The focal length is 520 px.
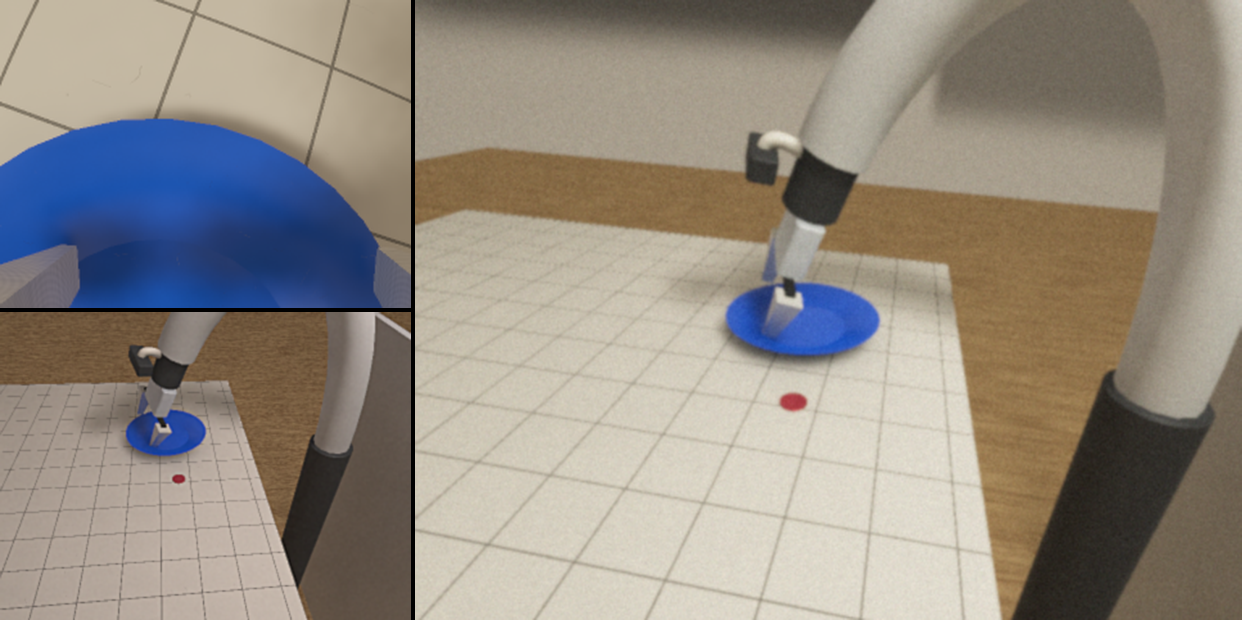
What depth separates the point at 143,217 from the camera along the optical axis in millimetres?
165

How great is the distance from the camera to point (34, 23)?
0.18m

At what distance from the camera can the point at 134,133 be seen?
0.16 m

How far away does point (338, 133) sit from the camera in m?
0.19

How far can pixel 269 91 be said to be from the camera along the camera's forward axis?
0.19 meters

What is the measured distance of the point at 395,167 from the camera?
19.2cm
